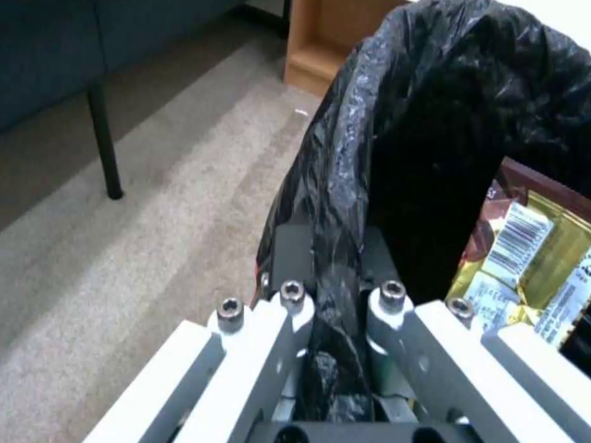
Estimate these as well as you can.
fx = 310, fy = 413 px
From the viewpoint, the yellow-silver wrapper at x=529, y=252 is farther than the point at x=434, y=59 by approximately 46 mm.
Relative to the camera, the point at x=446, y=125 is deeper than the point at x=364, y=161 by 74 mm.
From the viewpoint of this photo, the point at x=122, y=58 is 502 mm away.
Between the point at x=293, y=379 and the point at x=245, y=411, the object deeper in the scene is the point at x=293, y=379.
